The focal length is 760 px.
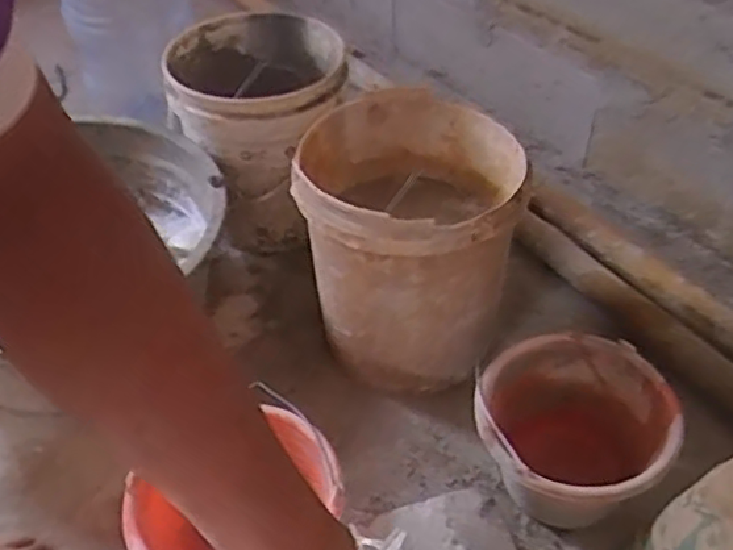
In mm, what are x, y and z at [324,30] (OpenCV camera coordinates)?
(-68, -395, 1232)

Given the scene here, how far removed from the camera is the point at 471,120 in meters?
0.995

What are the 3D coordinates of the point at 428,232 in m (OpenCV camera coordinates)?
(0.068, -0.047, 0.841)

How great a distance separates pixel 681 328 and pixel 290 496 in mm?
863

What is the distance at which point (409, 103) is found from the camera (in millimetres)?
1030

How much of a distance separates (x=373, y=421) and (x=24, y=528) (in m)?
0.475

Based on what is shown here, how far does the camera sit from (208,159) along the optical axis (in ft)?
3.738

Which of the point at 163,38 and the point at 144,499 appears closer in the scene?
the point at 144,499

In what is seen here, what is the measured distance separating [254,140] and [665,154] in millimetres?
617

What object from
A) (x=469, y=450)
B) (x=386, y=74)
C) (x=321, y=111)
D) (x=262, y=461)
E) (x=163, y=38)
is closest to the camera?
(x=262, y=461)

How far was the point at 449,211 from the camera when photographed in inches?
42.40

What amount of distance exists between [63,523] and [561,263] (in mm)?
788

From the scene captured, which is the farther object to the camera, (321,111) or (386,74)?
(386,74)

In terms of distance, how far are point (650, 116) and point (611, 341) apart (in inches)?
15.01

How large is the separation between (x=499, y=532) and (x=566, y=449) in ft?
0.573

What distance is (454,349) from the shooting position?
40.15 inches

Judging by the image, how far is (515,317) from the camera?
112.7cm

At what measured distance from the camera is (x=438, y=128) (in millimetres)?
1041

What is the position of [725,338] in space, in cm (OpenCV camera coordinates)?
(48.2, 8.6, 102.1)

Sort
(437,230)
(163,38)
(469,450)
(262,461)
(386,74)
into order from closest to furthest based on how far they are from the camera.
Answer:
(262,461), (437,230), (469,450), (163,38), (386,74)

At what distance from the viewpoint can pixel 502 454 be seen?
0.845 meters

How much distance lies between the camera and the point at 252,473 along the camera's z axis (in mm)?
332

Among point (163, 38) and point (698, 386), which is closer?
point (698, 386)
